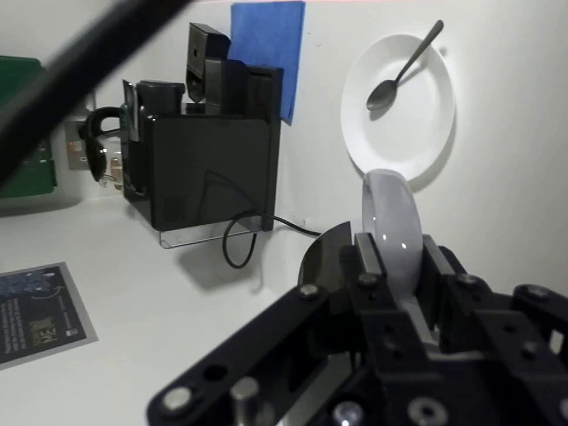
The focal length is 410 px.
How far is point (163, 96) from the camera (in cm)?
61.8
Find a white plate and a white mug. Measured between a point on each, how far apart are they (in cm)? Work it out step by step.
White plate: pixel (394, 136), depth ≈ 53.8 cm
White mug: pixel (389, 209), depth ≈ 16.4 cm
Difference in the image plane ≈ 12.5 cm
Depth difference = 53.8 - 16.4 = 37.4 cm
Total distance = √(difference in the image plane² + depth difference²) = √(12.5² + 37.4²) = 39.4 cm
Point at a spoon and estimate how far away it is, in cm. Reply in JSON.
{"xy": [381, 98], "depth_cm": 53.3}
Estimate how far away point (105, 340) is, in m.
0.670
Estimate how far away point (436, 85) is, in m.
0.479
